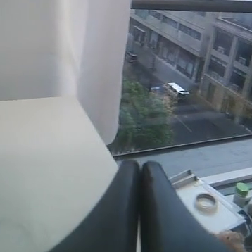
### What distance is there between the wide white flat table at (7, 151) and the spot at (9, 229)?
My estimate is 190 millimeters.

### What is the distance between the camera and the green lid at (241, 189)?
753 millimeters or so.

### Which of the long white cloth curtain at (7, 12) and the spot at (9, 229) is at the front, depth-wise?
The spot at (9, 229), by the look of it.

